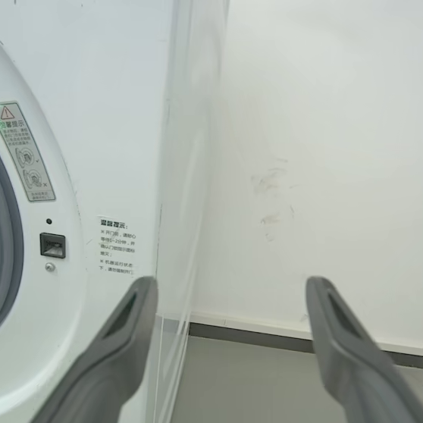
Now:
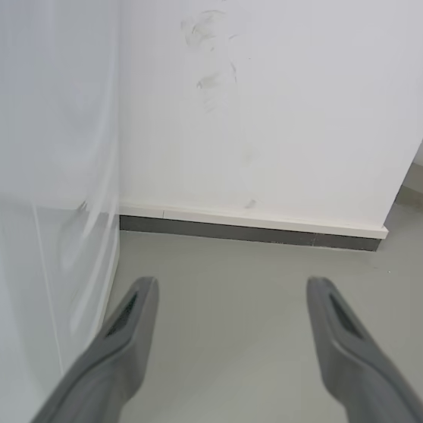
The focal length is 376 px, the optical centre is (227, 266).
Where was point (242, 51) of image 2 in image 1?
[301, 198]
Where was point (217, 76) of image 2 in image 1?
[279, 215]
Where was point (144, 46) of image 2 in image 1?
[223, 193]
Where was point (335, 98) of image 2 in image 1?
[380, 234]
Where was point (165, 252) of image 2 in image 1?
[225, 357]
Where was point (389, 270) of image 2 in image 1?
out of view
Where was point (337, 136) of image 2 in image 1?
[383, 264]
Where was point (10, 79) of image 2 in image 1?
[166, 257]
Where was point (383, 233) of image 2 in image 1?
out of view
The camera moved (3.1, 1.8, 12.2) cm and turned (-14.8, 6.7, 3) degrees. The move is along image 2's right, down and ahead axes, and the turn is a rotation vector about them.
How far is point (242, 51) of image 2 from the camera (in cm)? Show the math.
In image 1: (301, 198)
Lens distortion: small
With the camera's turn undone = (301, 198) rotated by (14.8, -6.7, -3) degrees = (254, 89)
Parallax in y = 89 - 51 = 38 px
Pixels from centre = 89 - 266 = -177 px
Depth = (focal length * move down - pixels from centre * move ahead) / parallax = (376 * 1.8 - (-177) * 12.2) / 38 = (676.8 - (-2159.4)) / 38 = 2836.2 / 38 = 74.6 cm
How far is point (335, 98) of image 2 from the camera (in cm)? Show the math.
In image 1: (380, 234)
Lens distortion: small
With the camera's turn undone = (380, 234) rotated by (14.8, -6.7, -3) degrees = (334, 128)
Parallax in y = 128 - 98 = 30 px
Pixels from centre = 128 - 266 = -138 px
Depth = (focal length * move down - pixels from centre * move ahead) / parallax = (376 * 1.8 - (-138) * 12.2) / 30 = (676.8 - (-1683.6)) / 30 = 2360.4 / 30 = 78.7 cm
